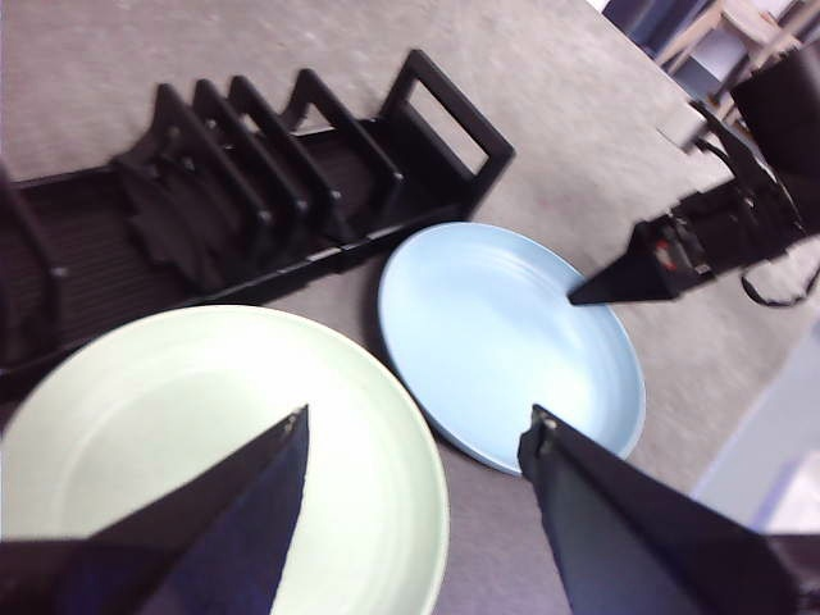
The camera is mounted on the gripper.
Q: How much more must the gripper move forward for its fingers to be level with the blue plate @ [488, 340]?
A: 26.4 centimeters
B: 40.9 centimeters
A: A: 26.4 centimeters
Q: how much to nudge the hand left or right for the blue plate @ [488, 340]
A: left 4.9 centimeters
B: right 4.9 centimeters
A: B: right 4.9 centimeters
